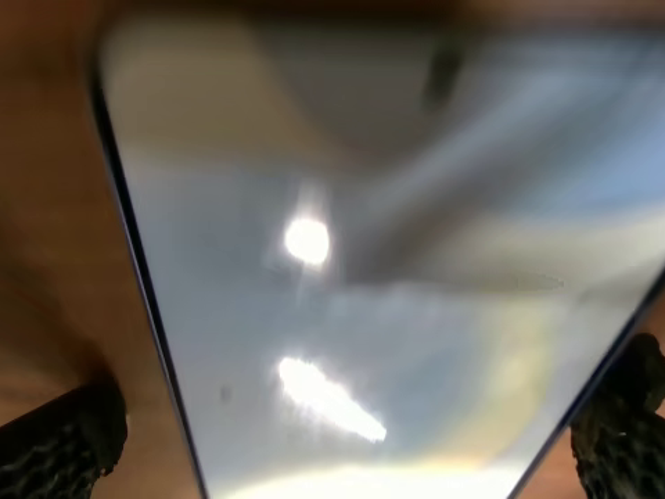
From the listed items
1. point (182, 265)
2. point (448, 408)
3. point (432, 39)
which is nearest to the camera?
point (432, 39)

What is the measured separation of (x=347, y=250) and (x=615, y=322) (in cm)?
5.2

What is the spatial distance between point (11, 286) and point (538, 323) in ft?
0.311

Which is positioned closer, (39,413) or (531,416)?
(39,413)

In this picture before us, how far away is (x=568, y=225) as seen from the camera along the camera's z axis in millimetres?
70

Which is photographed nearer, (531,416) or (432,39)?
(432,39)

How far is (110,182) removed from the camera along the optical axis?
0.216 feet

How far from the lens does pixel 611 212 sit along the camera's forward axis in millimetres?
69

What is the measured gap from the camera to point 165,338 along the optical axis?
0.086m

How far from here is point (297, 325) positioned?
0.083 meters

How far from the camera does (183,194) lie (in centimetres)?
6.7

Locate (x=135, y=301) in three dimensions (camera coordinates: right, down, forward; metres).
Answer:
(-0.035, 0.009, 0.080)

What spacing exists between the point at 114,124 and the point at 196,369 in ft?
0.169

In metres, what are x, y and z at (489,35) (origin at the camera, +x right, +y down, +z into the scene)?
(0.019, -0.026, 0.054)

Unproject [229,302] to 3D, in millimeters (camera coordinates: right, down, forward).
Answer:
(-18, 9, 80)

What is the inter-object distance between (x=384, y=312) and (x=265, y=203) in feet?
0.098

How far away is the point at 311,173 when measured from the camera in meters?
0.065

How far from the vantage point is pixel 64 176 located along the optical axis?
65mm

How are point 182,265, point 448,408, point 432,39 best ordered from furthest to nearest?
point 448,408, point 182,265, point 432,39

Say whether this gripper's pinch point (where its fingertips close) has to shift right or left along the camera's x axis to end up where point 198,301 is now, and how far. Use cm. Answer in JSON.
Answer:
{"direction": "left", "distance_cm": 2.1}

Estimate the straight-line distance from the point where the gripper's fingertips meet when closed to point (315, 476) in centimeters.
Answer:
3.3

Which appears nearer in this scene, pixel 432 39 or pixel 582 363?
pixel 432 39

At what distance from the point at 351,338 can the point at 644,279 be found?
0.052 m

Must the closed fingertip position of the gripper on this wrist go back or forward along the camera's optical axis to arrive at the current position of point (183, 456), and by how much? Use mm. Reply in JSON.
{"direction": "forward", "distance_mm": 18}

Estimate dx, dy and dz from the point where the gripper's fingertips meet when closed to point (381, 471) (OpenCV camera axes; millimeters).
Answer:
(15, 23, 20)

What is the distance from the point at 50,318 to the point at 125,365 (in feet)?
0.056

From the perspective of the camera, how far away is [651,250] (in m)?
0.073
